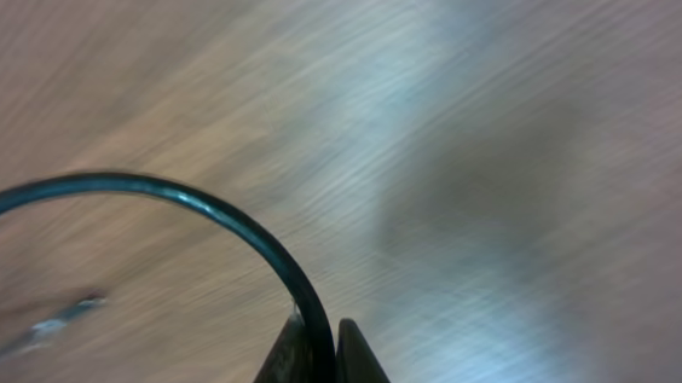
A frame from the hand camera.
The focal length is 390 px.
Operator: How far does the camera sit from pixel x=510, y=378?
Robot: 8.1 in
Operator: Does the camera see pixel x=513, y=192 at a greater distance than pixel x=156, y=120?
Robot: No
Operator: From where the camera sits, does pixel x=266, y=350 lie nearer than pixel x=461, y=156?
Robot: No
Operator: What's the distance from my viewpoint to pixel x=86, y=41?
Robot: 8.9 in
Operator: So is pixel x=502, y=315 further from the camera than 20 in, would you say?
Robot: No
